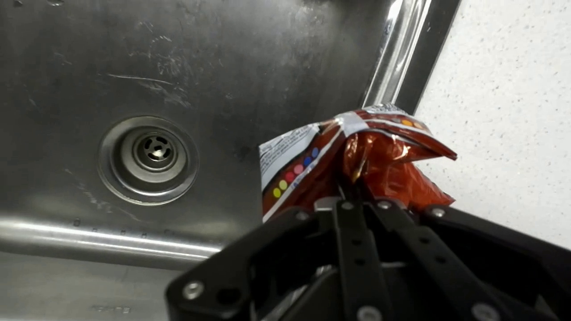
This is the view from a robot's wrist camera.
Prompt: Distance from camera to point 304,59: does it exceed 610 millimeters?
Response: no

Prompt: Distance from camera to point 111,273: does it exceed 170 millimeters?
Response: yes

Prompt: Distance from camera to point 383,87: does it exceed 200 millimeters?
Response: yes

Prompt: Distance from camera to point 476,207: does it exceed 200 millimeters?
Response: yes

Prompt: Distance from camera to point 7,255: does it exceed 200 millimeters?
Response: yes

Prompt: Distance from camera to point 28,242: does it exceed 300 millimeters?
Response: yes

